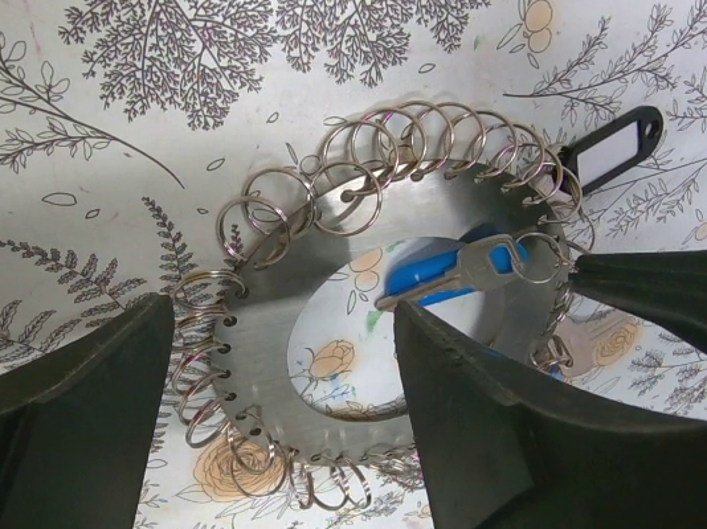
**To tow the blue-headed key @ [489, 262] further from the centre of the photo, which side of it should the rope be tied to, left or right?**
Right

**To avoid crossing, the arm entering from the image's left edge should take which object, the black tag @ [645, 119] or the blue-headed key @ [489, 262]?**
The blue-headed key

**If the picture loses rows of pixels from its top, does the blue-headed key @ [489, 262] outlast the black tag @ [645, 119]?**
Yes

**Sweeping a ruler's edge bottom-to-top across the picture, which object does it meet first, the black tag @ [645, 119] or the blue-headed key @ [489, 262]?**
The blue-headed key

